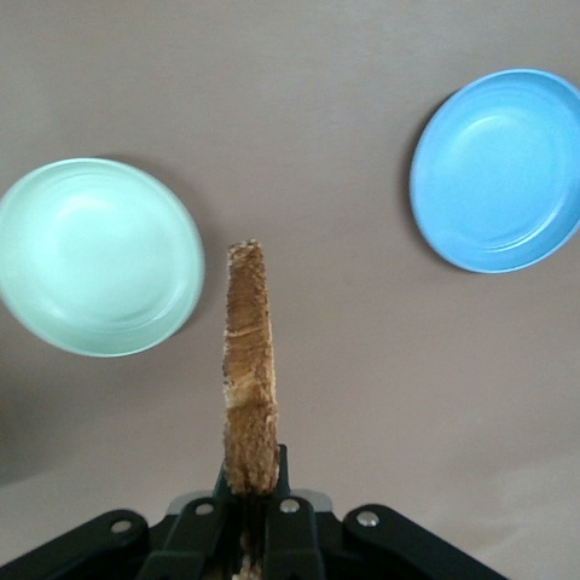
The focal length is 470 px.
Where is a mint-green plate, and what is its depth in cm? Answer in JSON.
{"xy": [97, 250], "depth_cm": 46.7}
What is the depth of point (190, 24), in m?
0.417
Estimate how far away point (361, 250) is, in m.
0.497
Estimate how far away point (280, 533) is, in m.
0.104
